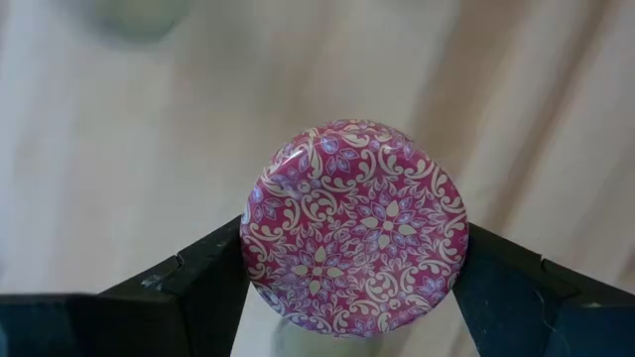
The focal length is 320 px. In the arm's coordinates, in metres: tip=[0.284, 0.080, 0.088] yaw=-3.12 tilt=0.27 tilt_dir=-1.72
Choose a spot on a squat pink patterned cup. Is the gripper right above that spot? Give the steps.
Squat pink patterned cup: at (354, 238)
Spot straight below the gripper: (349, 237)
Gap right in the image ≈ -0.002 m
Gap up in the image ≈ 0.007 m
Image right, in the arm's axes = (cos(yaw), sin(yaw)) = (cos(-3.12), sin(-3.12)) = (-1.000, -0.022)
Image up, in the arm's axes = (-sin(yaw), cos(yaw)) = (0.022, -1.000)
Move = gap right × image right + gap up × image up = -0.002 × (-1.000, -0.022) + 0.007 × (0.022, -1.000) = (0.002, -0.007) m
Goal = tip + move = (0.284, 0.080) + (0.002, -0.007) = (0.286, 0.073) m
Length of the move = √(0.002² + (-0.007)²) = 0.007 m
Lined up (within 0.02 m)? 0.007 < 0.02, so yes
